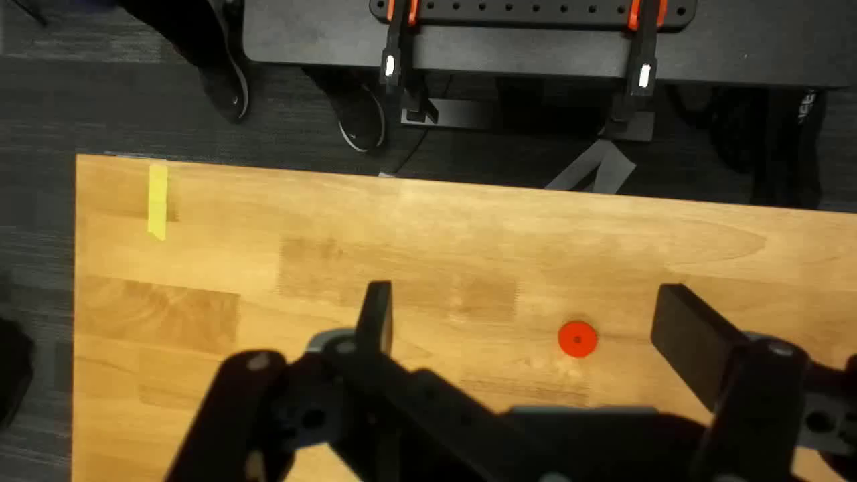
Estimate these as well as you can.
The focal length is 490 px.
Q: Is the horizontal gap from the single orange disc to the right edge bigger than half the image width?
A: no
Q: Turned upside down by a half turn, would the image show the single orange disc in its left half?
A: yes
